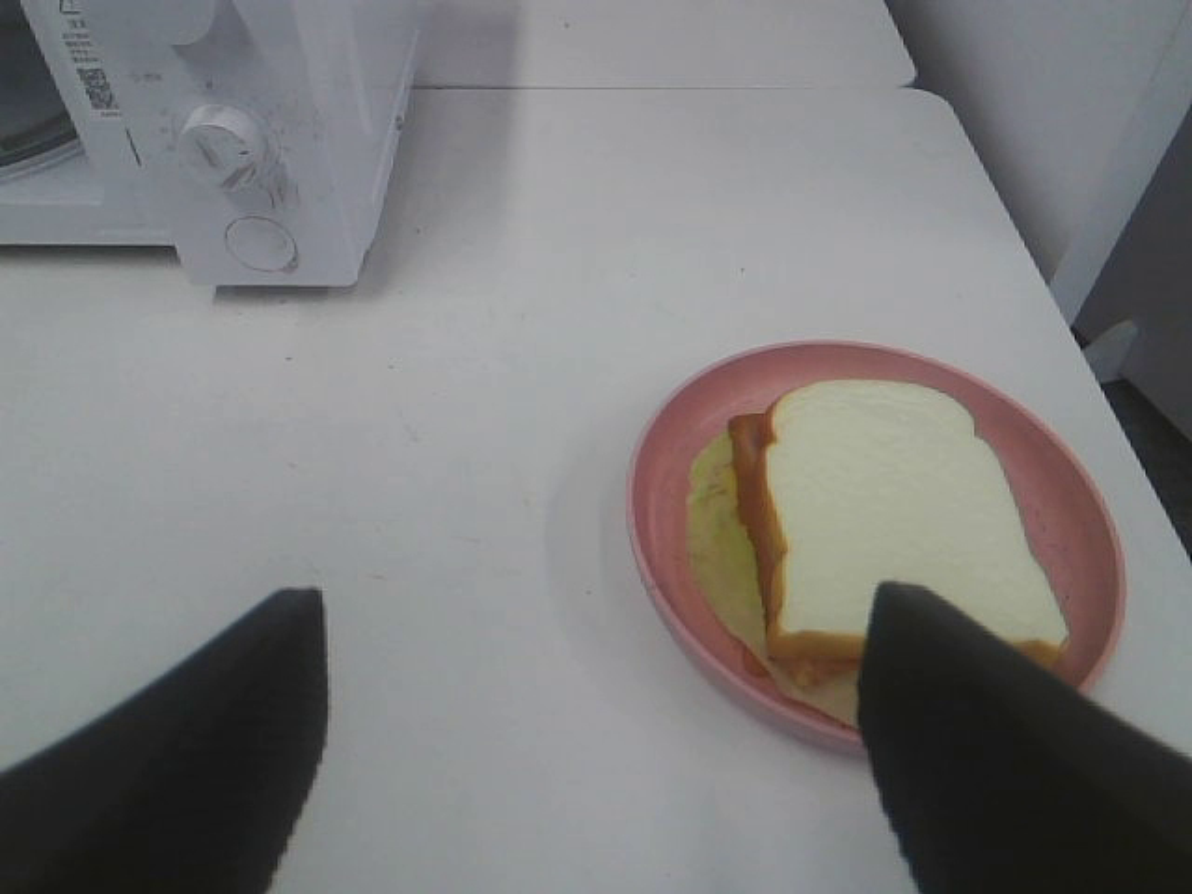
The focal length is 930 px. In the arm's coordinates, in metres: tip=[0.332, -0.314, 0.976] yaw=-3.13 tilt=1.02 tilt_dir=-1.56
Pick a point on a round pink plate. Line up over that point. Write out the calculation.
Round pink plate: at (654, 468)
Where the gripper would land: below the picture
Error right in the picture ≈ 0.036 m
Error up in the picture ≈ 0.188 m
Picture right, in the arm's axes = (cos(yaw), sin(yaw)) = (cos(-3.13), sin(-3.13)) = (-1.000, -0.012)
Picture up, in the arm's axes = (-sin(yaw), cos(yaw)) = (0.012, -1.000)
Move = error right · picture right + error up · picture up = 0.036 · (-1.000, -0.012) + 0.188 · (0.012, -1.000) = (-0.034, -0.188) m
New position = tip + move = (0.332, -0.314) + (-0.034, -0.188) = (0.298, -0.502) m
Distance to move = √((-0.034)² + (-0.188)²) = 0.191 m
Lined up to begin with (within 0.02 m)? 0.191 ≥ 0.02, so no
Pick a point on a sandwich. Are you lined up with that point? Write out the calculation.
Sandwich: at (894, 514)
Where the gripper would land: below the picture
Error right in the picture ≈ 0.126 m
Error up in the picture ≈ 0.142 m
Picture right, in the arm's axes = (cos(yaw), sin(yaw)) = (cos(-3.13), sin(-3.13)) = (-1.000, -0.012)
Picture up, in the arm's axes = (-sin(yaw), cos(yaw)) = (0.012, -1.000)
Move = error right · picture right + error up · picture up = 0.126 · (-1.000, -0.012) + 0.142 · (0.012, -1.000) = (-0.124, -0.144) m
New position = tip + move = (0.332, -0.314) + (-0.124, -0.144) = (0.208, -0.458) m
Distance to move = √((-0.124)² + (-0.144)²) = 0.190 m
Lined up (within 0.02 m)? 0.190 ≥ 0.02, so no
